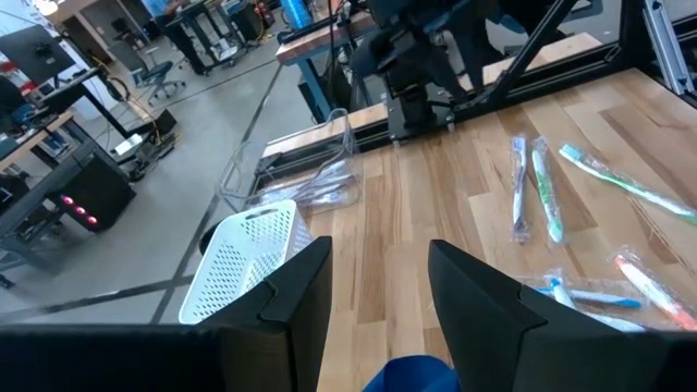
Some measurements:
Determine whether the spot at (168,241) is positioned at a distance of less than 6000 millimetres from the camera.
yep
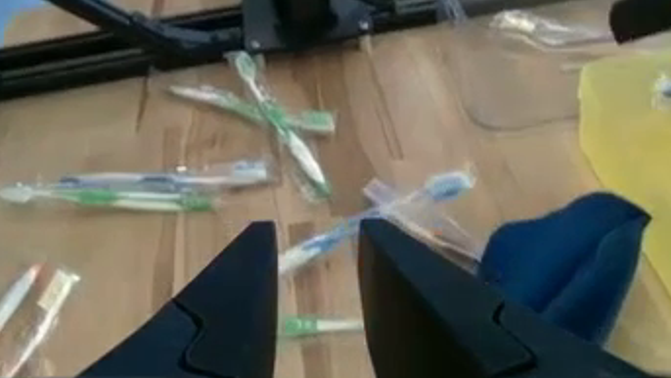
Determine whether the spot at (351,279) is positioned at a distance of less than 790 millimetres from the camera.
yep
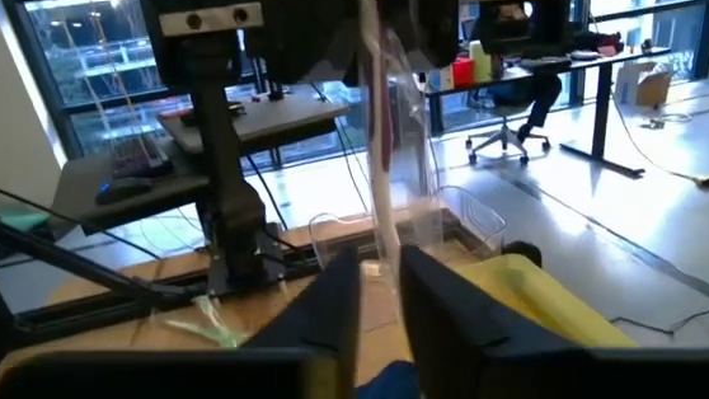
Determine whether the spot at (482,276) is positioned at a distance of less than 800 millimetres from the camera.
yep
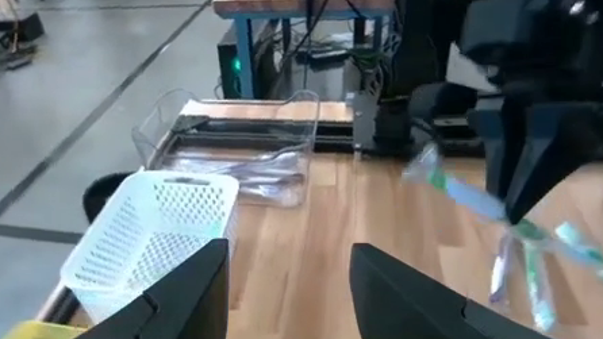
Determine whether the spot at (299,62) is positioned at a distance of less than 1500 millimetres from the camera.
nope
